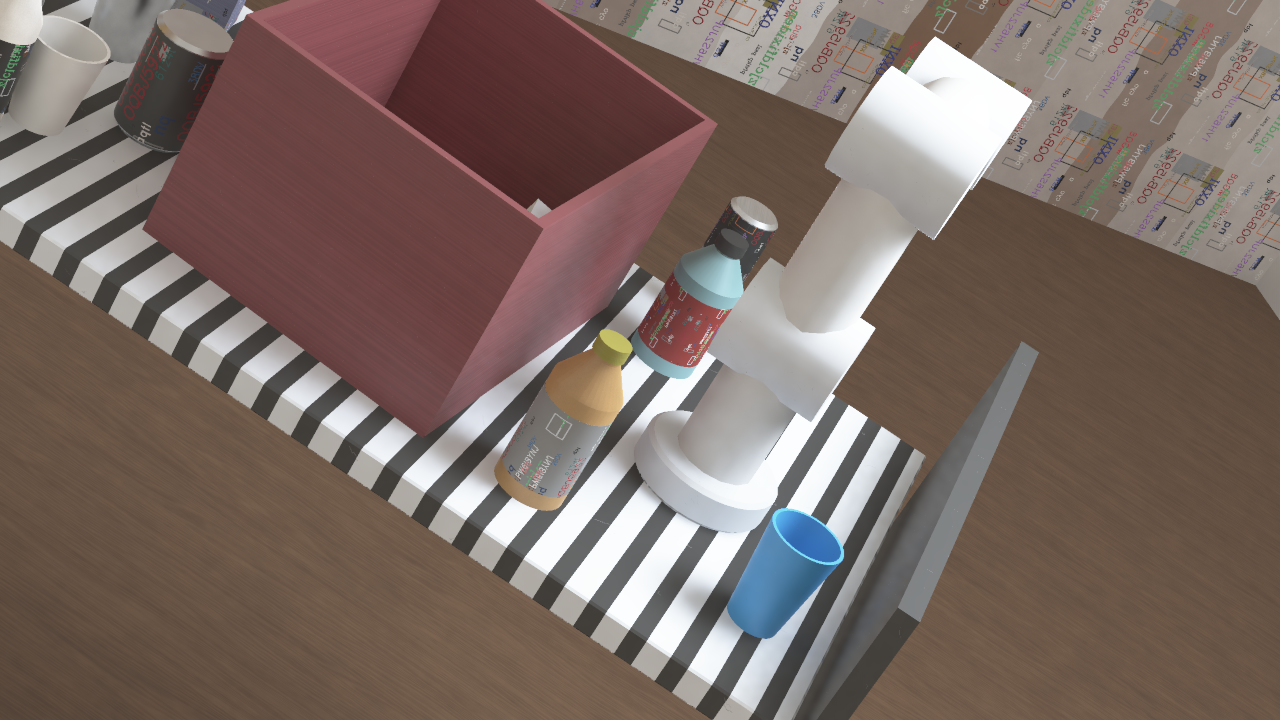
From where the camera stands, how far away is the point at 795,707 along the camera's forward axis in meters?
1.99

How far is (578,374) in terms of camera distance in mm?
1981

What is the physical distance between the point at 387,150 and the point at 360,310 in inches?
5.51

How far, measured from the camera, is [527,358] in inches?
86.72

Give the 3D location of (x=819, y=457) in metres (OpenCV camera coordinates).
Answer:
(0.171, 0.093, 2.351)

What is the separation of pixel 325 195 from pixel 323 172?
0.063 ft

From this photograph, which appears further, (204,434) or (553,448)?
(204,434)

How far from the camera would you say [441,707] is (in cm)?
313.0

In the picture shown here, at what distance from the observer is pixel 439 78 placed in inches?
93.24

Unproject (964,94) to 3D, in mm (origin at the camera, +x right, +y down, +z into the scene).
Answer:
(286, -234, 2174)

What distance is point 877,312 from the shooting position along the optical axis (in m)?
4.79

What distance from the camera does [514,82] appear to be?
7.676ft

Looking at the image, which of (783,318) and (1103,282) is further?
(1103,282)

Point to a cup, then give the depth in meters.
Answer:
[783,572], 2.000 meters

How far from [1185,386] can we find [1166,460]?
1.361ft

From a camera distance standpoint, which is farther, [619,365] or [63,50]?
[63,50]

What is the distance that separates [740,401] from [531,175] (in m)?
0.38

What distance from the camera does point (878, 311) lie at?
479.6 cm
